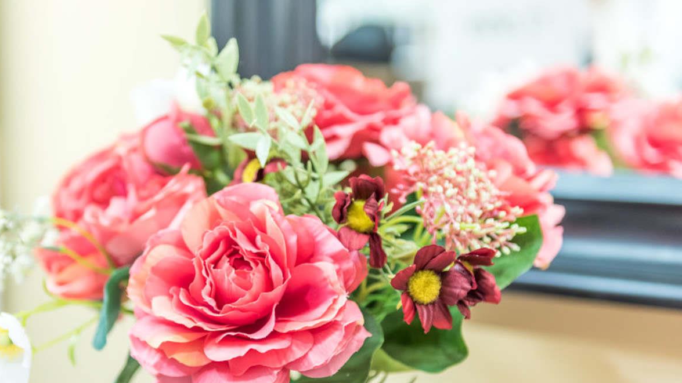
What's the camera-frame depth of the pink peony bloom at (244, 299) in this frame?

45.3 centimeters.

